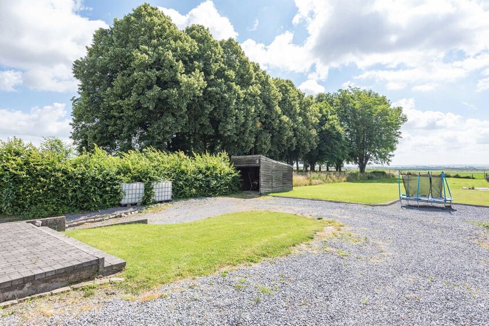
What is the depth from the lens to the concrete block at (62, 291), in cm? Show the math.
Edges: (51, 292), (70, 287)
Real size across the line of sight ≈ 29.6 cm
Size in pixels = √((70 - 51)² + (292 - 287)²) = 20 px
Focal length ≈ 270 px
Depth = focal length × real size / size in pixels = 270 × 29.6 / 20 = 399.6 cm
